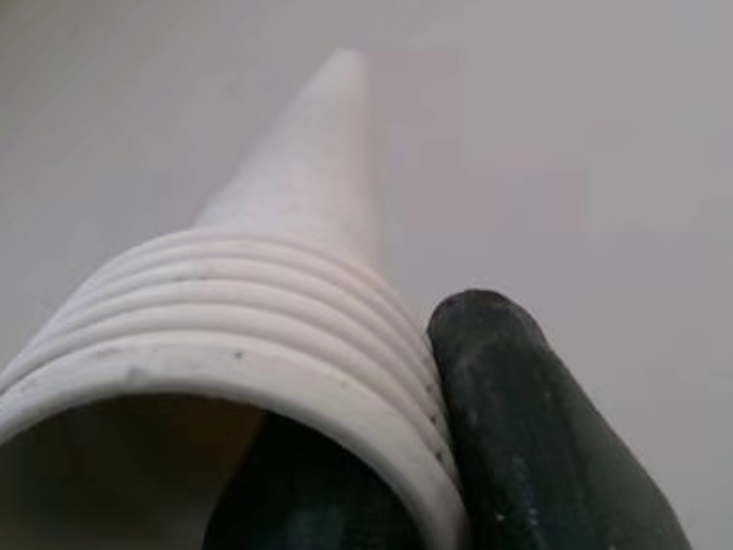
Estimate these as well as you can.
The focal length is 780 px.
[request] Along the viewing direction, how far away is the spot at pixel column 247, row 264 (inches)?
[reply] 2.8 in from the camera.
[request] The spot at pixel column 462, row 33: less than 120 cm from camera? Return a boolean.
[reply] True
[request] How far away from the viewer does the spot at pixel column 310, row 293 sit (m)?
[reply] 0.071 m, roughly.
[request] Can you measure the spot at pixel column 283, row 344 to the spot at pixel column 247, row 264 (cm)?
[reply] Looks like 1.2 cm.
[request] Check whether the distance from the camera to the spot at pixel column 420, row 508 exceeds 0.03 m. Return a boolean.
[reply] True
